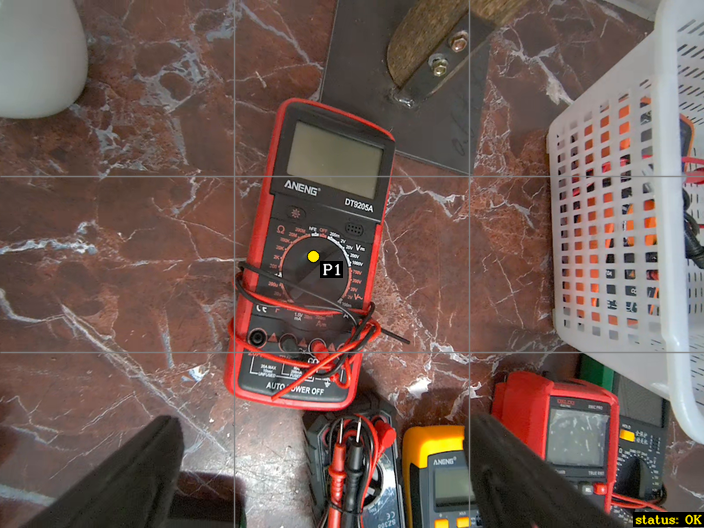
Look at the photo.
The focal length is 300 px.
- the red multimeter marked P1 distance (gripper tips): 11.0 cm
